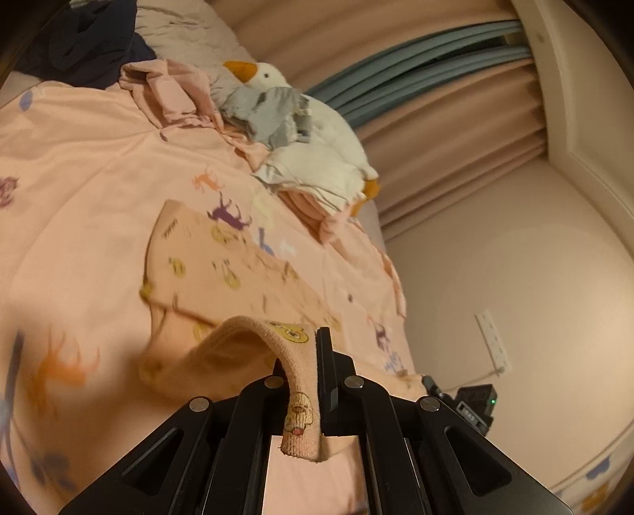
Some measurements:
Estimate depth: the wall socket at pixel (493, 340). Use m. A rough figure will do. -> Around 1.09 meters.
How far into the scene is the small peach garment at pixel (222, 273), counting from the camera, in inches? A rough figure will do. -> Around 12 inches.
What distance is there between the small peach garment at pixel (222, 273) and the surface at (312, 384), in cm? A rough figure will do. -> Around 25 centimeters.
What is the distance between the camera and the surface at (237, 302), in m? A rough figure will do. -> Around 0.29 meters.
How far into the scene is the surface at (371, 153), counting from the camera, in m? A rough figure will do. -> Around 1.35 meters.
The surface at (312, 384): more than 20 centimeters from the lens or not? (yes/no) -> No.
